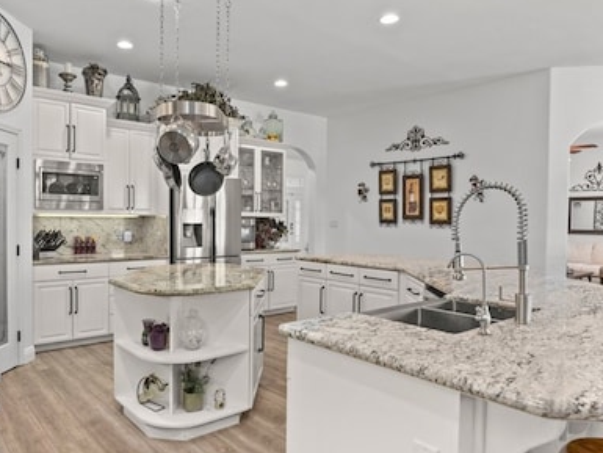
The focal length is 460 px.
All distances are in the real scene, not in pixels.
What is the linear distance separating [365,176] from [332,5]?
3.61 meters

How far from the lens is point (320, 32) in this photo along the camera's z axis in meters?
4.01

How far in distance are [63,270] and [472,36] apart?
13.9 ft

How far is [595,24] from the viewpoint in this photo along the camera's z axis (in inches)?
162

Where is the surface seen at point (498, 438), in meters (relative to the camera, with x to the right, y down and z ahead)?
(0.53, 0.58, 1.40)

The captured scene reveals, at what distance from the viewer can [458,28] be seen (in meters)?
4.09

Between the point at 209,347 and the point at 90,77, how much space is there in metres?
3.13

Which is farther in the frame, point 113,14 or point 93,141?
point 93,141

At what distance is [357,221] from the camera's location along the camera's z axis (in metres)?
7.00

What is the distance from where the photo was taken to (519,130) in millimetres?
5542

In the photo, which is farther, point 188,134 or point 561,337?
point 188,134

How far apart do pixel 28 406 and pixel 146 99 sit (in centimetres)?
361

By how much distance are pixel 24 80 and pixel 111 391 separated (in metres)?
2.59

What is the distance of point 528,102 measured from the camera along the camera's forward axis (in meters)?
5.46

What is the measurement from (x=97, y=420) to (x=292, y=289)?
3652 millimetres

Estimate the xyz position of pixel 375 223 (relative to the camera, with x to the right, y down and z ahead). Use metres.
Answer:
(0.99, -0.06, 6.82)

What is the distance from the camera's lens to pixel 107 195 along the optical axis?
4.55 metres

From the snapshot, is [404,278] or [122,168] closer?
[404,278]

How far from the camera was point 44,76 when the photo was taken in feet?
12.8

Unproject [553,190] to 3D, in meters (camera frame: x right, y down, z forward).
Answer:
(2.56, -0.39, 5.30)

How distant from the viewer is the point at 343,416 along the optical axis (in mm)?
1679

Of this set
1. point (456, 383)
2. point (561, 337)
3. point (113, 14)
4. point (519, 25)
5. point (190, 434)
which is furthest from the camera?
point (519, 25)

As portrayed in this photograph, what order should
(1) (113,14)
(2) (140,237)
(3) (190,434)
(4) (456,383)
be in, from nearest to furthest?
(4) (456,383)
(3) (190,434)
(1) (113,14)
(2) (140,237)
